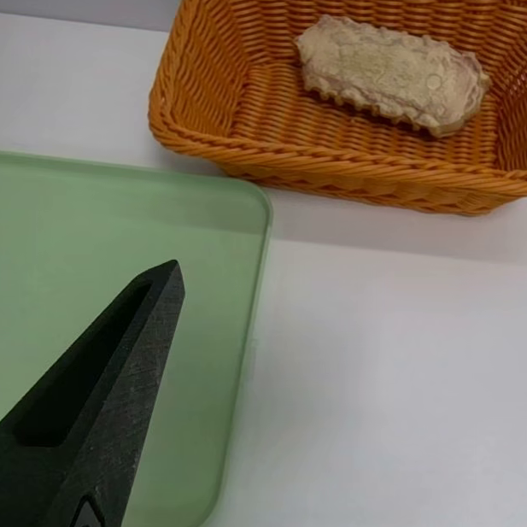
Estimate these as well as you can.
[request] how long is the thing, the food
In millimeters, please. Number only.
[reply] 156
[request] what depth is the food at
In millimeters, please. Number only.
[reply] 436
